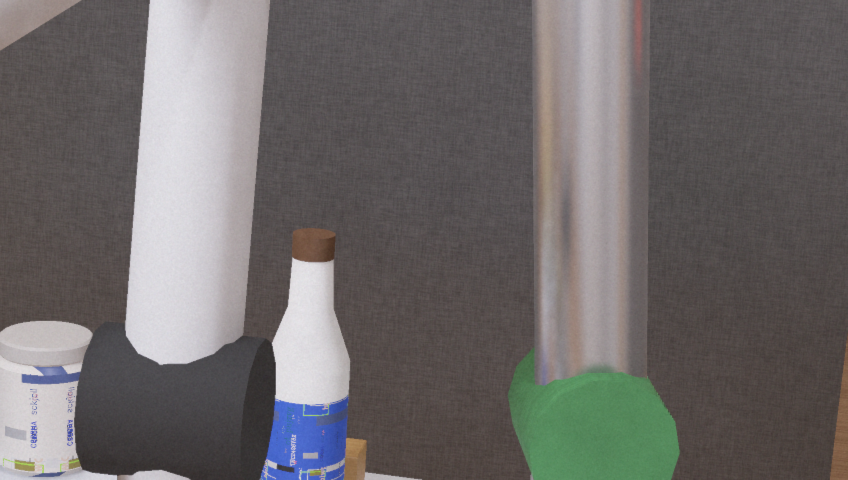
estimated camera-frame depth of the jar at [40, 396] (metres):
1.5
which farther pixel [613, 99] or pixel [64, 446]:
pixel [64, 446]
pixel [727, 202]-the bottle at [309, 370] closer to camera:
bottle at [309, 370]
